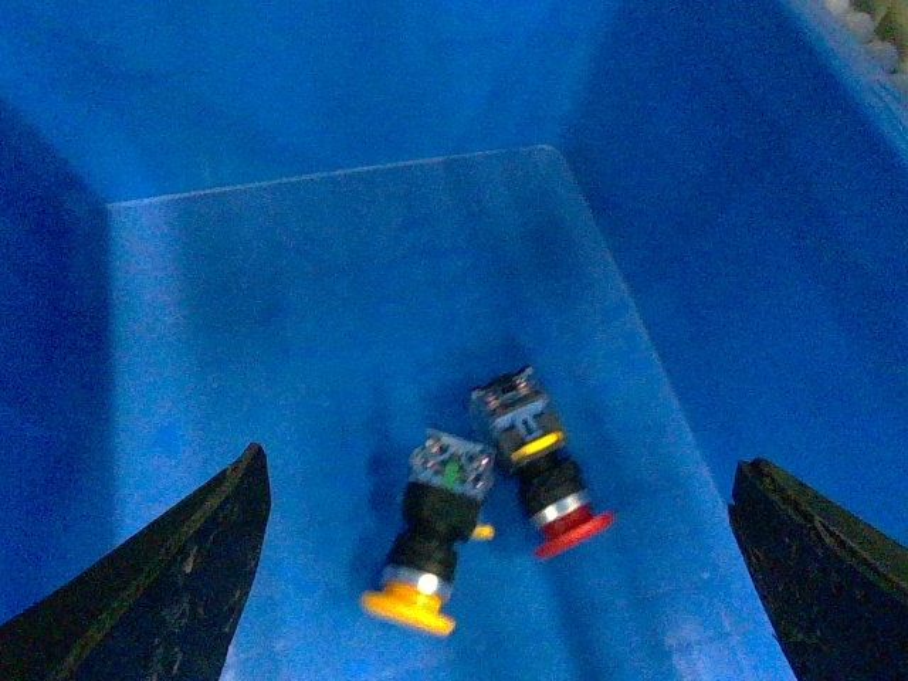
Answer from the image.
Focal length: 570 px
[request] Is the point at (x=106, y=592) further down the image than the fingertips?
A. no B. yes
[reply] B.
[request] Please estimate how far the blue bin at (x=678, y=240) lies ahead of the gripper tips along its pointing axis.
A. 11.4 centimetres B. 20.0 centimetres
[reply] B.
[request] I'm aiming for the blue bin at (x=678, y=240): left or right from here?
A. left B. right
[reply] B.
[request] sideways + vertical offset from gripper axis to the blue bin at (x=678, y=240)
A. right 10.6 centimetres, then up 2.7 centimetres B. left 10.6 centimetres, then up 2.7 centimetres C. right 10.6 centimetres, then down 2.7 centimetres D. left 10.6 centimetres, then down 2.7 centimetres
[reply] C.
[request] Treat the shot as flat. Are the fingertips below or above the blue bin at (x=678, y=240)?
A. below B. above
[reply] A.
